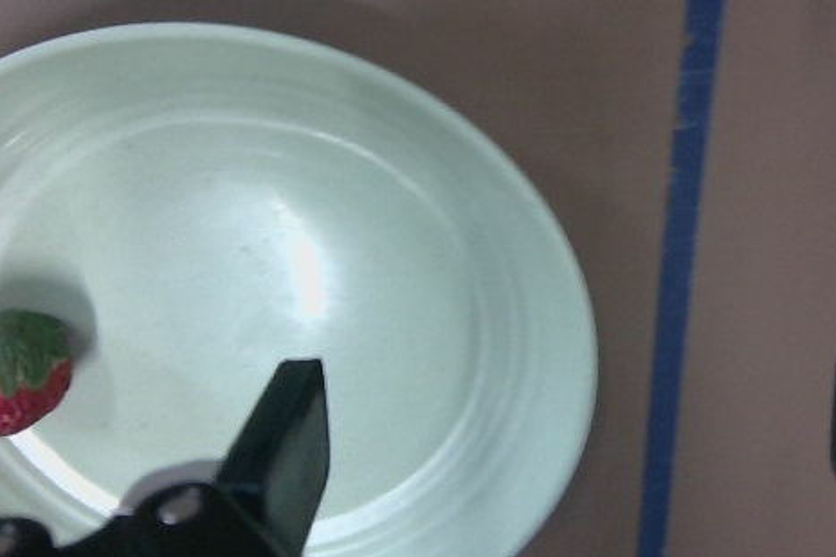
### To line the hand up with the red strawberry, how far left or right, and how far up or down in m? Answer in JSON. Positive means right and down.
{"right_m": -0.141, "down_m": 0.023}

